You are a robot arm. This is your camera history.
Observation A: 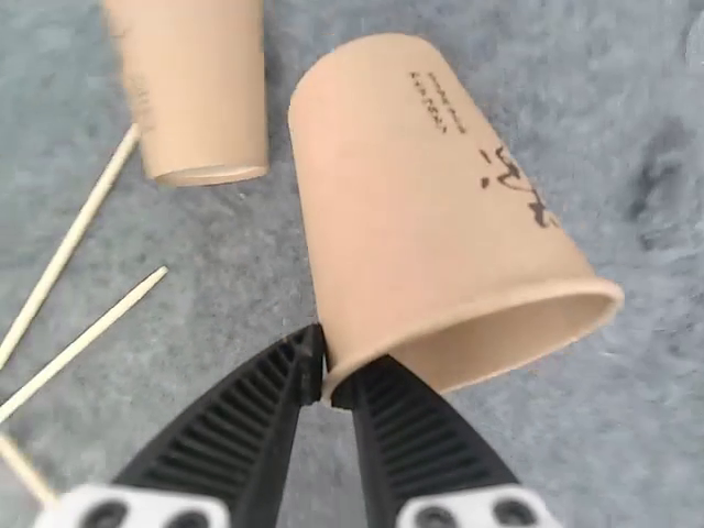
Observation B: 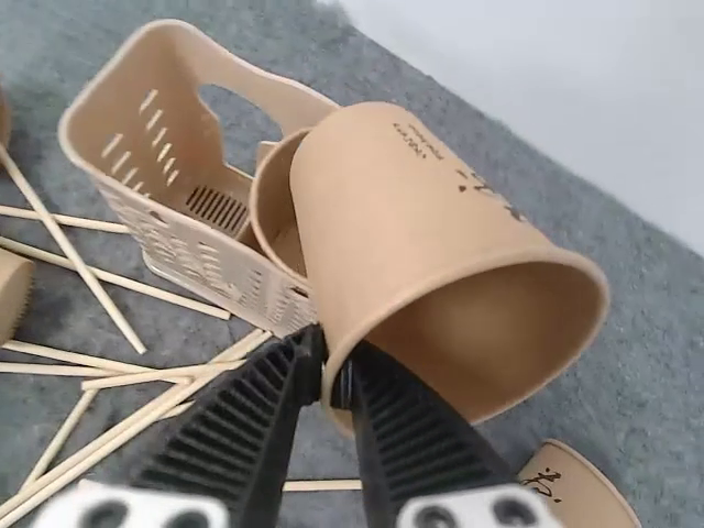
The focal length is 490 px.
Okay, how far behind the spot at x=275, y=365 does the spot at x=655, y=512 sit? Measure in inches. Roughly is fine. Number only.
10
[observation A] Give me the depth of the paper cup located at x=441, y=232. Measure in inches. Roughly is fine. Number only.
4
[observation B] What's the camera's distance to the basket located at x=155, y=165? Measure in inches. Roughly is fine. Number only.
11
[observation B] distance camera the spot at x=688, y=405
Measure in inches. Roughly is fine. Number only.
16
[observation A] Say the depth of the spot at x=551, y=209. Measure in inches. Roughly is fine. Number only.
10
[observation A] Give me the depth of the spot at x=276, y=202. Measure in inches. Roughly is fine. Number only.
10
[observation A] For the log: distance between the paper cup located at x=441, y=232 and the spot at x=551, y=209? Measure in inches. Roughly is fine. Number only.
7
